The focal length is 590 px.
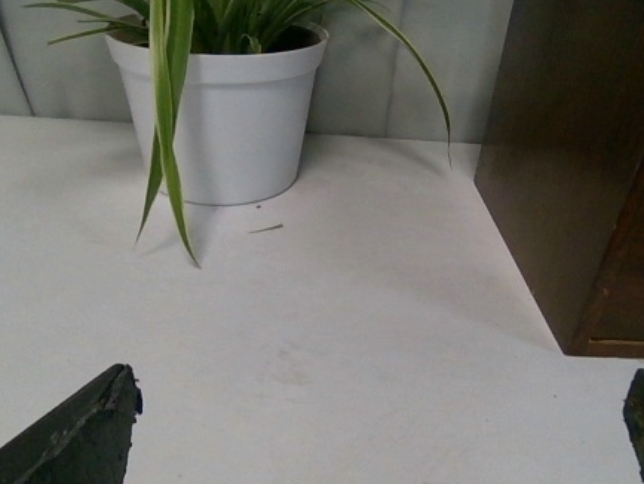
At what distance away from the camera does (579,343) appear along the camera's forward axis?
0.36 metres

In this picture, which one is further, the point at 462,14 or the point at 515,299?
the point at 462,14

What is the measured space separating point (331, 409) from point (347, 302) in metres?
0.10

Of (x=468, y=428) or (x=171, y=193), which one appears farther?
(x=171, y=193)

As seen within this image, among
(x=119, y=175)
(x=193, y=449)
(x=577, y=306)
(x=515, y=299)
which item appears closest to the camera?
(x=193, y=449)

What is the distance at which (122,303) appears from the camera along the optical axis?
39.0 cm

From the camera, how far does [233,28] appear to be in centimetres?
47.6

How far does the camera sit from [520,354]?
36.6 cm

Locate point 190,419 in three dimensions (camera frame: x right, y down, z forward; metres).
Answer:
(-0.069, 0.094, 0.306)

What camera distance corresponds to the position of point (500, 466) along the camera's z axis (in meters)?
0.29

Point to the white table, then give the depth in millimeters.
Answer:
(291,360), 351 millimeters

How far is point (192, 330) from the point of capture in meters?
0.37

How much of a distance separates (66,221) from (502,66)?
0.39 metres

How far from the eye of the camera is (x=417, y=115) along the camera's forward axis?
0.65 metres

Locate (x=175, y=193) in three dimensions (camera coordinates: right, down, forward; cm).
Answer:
(-9.6, -3.1, 39.2)

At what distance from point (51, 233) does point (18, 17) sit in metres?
0.28

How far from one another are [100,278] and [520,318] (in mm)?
291

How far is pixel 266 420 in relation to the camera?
30.8 cm
